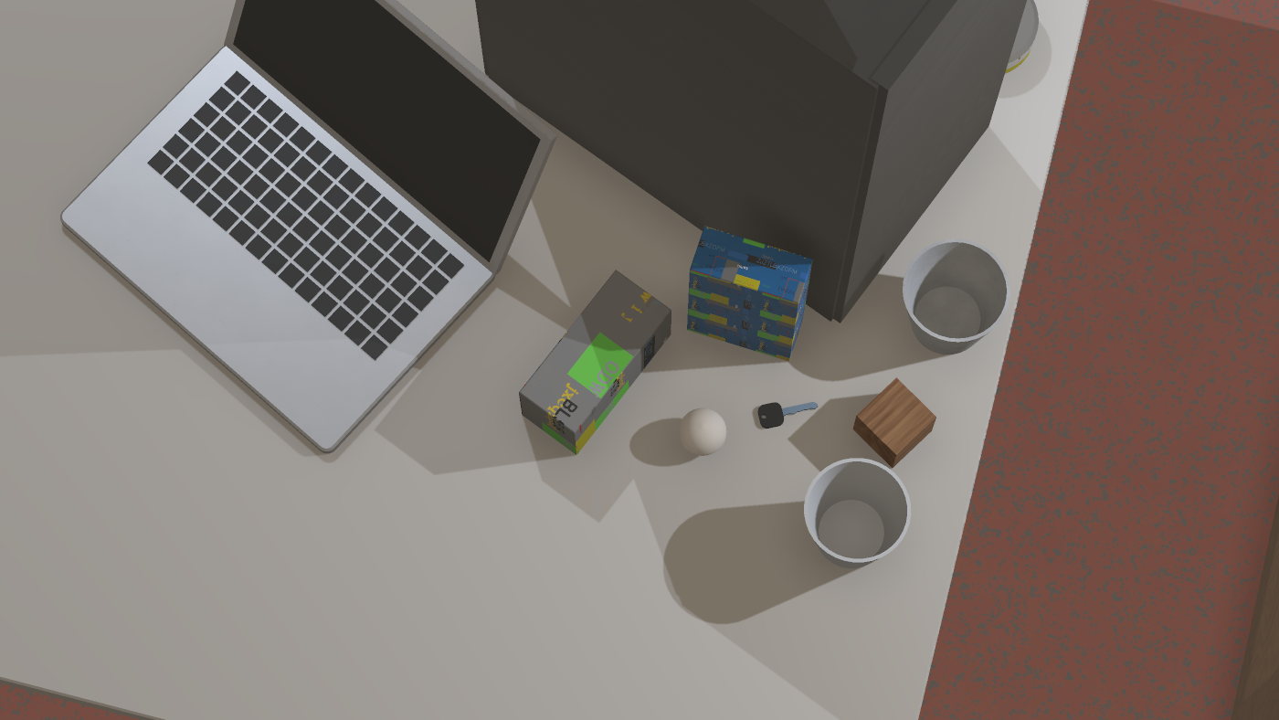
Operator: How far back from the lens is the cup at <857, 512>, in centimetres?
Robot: 271
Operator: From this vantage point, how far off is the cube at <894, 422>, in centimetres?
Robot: 268
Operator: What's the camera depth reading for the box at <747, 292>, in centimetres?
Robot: 260
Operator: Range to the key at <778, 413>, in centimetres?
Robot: 273
